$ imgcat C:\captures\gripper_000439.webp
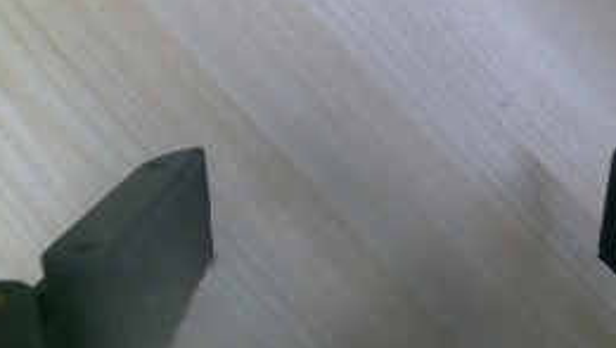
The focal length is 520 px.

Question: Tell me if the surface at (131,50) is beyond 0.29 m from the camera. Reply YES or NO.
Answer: NO

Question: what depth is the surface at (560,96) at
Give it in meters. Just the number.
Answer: 0.117

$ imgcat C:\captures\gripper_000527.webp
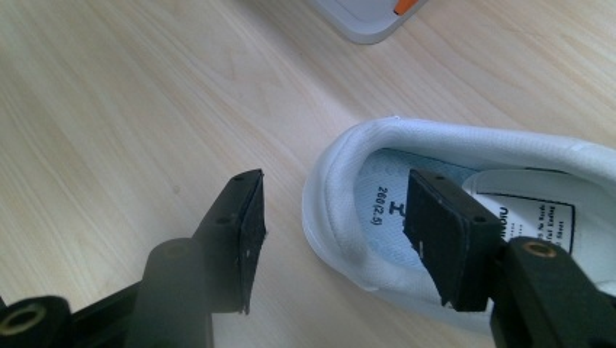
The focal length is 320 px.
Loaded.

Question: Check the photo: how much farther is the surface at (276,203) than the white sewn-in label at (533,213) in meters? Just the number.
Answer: 0.081

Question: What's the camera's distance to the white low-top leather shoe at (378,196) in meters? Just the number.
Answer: 0.167

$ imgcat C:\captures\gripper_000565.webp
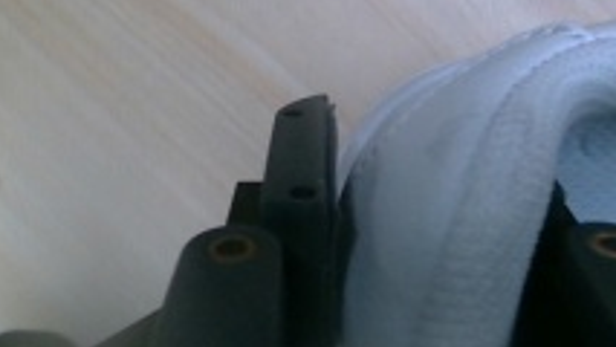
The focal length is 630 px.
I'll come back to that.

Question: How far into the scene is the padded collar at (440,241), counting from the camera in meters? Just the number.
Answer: 0.079

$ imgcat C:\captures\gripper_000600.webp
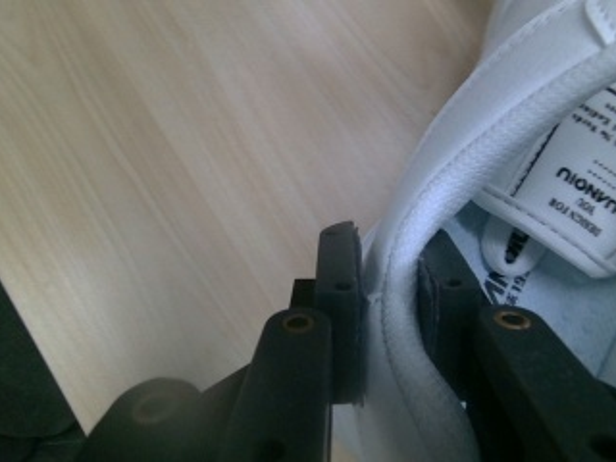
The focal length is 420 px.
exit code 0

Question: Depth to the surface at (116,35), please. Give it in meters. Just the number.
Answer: 0.236

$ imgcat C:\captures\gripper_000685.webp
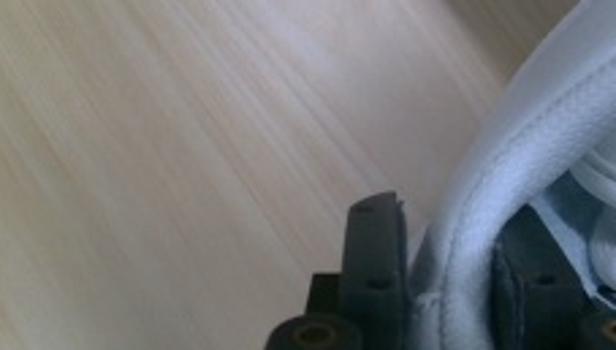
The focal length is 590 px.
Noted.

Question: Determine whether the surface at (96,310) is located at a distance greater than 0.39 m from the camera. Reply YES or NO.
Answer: NO

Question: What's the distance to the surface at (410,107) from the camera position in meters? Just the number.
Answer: 0.192

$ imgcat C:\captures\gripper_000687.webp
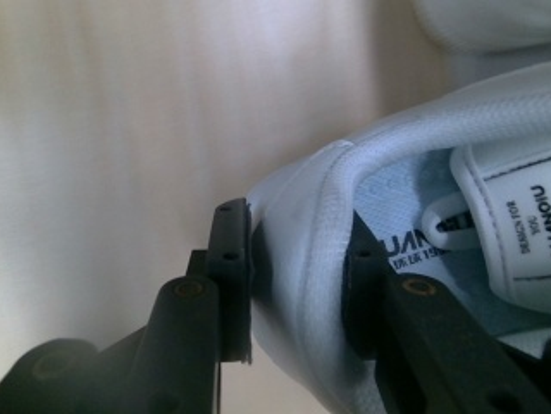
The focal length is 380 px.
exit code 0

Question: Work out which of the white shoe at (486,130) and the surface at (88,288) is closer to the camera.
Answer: white shoe at (486,130)

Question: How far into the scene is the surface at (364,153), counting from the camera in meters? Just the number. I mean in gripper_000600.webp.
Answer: 0.216

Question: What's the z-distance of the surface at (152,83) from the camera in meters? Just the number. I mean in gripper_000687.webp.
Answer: 0.175

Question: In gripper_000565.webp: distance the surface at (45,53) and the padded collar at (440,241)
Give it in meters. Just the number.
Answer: 0.141

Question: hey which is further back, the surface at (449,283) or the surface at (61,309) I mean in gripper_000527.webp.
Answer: surface at (449,283)

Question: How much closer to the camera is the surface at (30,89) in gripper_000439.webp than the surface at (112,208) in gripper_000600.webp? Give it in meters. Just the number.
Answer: 0.087

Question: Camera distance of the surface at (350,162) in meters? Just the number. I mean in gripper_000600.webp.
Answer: 0.216

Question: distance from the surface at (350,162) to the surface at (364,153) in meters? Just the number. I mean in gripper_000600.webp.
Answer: 0.009

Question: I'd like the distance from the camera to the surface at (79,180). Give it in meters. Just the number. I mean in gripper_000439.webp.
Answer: 0.135

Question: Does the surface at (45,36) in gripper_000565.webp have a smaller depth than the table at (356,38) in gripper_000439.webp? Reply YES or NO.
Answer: NO

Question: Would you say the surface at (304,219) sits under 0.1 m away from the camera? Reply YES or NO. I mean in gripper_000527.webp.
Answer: NO

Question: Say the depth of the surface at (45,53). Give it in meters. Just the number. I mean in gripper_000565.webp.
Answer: 0.178

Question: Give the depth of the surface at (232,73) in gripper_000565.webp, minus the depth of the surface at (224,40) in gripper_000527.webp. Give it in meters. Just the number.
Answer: -0.079

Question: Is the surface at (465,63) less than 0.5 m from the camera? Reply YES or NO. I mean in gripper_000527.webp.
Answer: YES

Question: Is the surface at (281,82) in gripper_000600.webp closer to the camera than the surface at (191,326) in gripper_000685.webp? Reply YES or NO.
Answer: NO

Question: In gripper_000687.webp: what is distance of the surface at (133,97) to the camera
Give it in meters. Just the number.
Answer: 0.174

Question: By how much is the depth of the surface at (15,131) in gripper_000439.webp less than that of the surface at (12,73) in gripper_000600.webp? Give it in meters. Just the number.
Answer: 0.100

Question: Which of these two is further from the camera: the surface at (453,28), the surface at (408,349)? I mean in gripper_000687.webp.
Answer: surface at (453,28)

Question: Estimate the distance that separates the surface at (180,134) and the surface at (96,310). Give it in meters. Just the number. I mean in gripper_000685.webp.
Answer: 0.061

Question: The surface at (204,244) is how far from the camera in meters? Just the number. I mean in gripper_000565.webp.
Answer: 0.076

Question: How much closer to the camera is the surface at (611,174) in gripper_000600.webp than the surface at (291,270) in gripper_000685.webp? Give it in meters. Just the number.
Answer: 0.040

